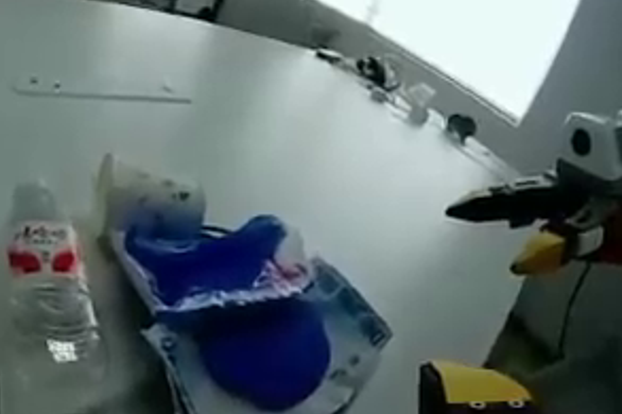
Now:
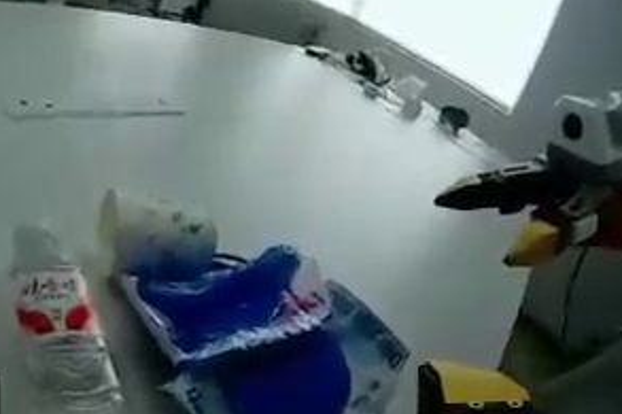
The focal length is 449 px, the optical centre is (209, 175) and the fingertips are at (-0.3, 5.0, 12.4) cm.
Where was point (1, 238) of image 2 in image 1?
[0, 197]
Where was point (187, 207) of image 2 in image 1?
[178, 176]
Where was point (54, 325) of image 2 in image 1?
[41, 267]
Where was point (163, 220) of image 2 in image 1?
[154, 184]
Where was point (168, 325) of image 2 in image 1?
[151, 279]
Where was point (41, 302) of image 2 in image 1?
[31, 245]
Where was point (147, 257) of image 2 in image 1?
[137, 219]
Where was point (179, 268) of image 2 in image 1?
[167, 231]
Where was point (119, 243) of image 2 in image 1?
[112, 202]
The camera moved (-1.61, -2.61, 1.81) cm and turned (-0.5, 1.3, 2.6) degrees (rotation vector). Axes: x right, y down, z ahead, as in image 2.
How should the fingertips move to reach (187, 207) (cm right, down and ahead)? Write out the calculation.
Same point in image 1: (178, 176)
Lens distortion: small
Without the rotation = (178, 176) rotated by (0.5, -1.3, -2.6) degrees = (168, 174)
Shift in y = 174 - 207 = -33 px
Pixels from centre = 174 - 175 = -1 px
Depth = (focal length · move down - pixels from centre · move ahead) / shift = (449 · (-2.61) - (-1) · 1.81) / (-33) = (-1171.89 - (-1.81)) / (-33) = -1170.08 / (-33) = 35.5 cm
Right of the camera = (x - centre x) · depth / focal length = (187 - 209) · 35.5 / 449 = -1.7 cm
Down from the camera = (y - centre y) · depth / focal length = (207 - 175) · 35.5 / 449 = 2.5 cm
Offset = (right, down, depth) - fingertips = (-1.7, 2.5, 35.5) - (-0.3, 5.0, 12.4) = (-1.4, -2.5, 23.1) cm
Would closing now pinch that exact spot? no
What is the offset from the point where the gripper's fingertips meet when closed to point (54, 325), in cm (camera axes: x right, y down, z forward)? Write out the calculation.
Same point in image 1: (41, 267)
Lens distortion: too large to triangulate
Depth ≈ 22.3 cm
Right of the camera ≈ -8.4 cm
Down from the camera ≈ 8.1 cm
Offset = (right, down, depth) - fingertips = (-8.4, 8.1, 22.3) - (-0.3, 5.0, 12.4) = (-8.1, 3.1, 9.9) cm
Would closing now pinch that exact spot? no
